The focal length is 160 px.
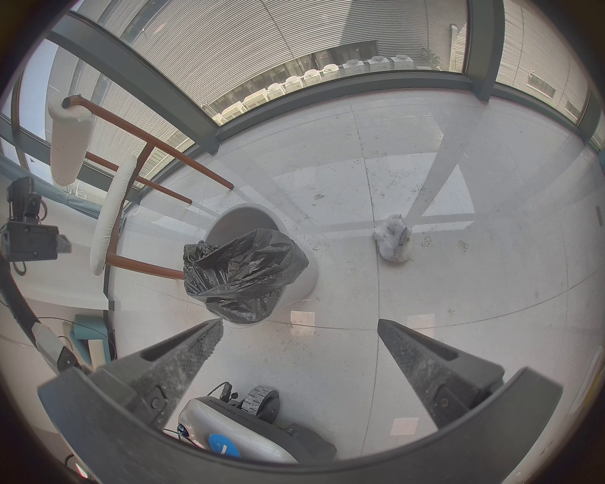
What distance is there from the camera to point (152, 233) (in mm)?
981

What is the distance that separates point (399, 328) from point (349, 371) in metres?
0.42

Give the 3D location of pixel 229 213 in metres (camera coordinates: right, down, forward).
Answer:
(-0.148, -0.060, 0.311)

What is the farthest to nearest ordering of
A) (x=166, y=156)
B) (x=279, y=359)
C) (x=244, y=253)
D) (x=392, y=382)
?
(x=166, y=156), (x=279, y=359), (x=392, y=382), (x=244, y=253)

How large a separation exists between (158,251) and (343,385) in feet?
4.07

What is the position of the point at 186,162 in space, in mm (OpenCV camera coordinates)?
(-423, -296, 482)

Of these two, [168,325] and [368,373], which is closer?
[368,373]

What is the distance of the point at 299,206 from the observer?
1.751 ft

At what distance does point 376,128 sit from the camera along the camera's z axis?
0.49 meters

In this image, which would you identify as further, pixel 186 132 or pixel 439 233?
pixel 186 132

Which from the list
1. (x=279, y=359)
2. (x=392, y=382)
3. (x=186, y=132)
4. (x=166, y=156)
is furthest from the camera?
(x=166, y=156)

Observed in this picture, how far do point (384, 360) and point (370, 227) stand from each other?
0.36 metres

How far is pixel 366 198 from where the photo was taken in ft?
1.49

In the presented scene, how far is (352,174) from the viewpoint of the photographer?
19.24 inches

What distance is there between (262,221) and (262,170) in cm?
42.5

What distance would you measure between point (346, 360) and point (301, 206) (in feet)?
1.57

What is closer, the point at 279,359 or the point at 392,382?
the point at 392,382

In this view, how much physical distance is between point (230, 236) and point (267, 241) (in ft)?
0.60

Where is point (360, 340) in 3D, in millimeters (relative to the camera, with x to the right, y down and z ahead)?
(150, 253, 377)

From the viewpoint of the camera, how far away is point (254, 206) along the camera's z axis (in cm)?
28.5

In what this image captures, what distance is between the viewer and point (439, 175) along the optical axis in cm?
38.1

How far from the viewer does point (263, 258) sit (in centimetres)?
20.6

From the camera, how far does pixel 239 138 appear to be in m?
0.79
